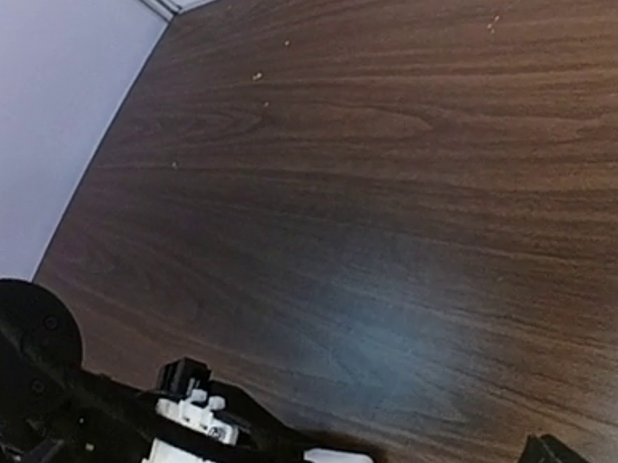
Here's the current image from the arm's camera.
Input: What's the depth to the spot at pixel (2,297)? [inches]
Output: ~7.4 in
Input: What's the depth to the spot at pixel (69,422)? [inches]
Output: ~9.1 in
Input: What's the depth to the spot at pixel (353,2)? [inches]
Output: ~20.6 in
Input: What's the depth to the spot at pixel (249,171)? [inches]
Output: ~19.9 in
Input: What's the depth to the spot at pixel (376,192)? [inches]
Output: ~15.4 in
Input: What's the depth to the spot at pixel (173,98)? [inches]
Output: ~27.4 in
